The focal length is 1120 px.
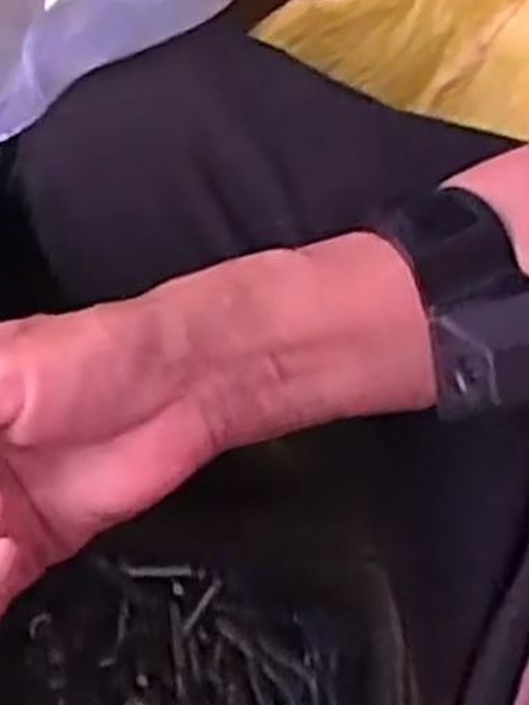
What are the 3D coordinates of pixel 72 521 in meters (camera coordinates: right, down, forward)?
(-0.058, 0.050, 0.339)

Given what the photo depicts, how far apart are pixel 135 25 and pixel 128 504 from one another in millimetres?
198

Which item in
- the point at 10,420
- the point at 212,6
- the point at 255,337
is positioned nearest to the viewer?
the point at 10,420

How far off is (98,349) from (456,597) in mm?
415

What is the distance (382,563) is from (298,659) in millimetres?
74

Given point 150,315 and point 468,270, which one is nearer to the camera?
point 150,315

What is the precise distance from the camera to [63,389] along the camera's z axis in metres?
0.316

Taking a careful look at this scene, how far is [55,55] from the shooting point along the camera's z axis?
0.433 m

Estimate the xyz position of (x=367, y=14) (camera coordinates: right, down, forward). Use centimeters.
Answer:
(5.7, -18.4, 60.0)

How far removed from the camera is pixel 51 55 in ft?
1.421

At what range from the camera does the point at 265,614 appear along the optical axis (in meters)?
0.683

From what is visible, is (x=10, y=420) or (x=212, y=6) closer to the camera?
(x=10, y=420)

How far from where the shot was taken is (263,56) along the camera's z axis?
0.439 m

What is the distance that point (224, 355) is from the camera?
0.342 meters

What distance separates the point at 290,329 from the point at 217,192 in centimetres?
9.1

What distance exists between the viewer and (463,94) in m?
0.628

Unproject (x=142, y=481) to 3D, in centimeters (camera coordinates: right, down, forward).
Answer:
(-3.7, 3.8, 33.9)

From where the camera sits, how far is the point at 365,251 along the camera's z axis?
36.6 centimetres

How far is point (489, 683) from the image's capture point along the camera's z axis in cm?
65.2

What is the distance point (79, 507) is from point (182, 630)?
32.9 cm

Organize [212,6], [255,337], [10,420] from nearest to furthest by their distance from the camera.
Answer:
[10,420]
[255,337]
[212,6]

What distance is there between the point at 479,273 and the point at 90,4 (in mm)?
200
